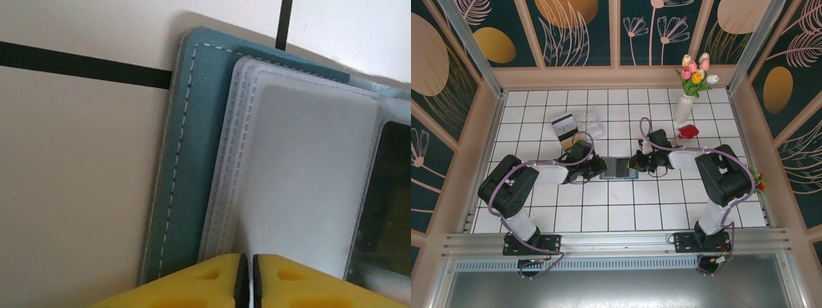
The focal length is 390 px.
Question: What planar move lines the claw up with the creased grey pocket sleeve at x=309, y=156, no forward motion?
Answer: That's 16 millimeters right and 20 millimeters up.

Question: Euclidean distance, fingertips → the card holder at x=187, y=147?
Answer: I estimate 34 millimeters.

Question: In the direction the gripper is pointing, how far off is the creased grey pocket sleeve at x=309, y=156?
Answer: Close to 20 millimeters.

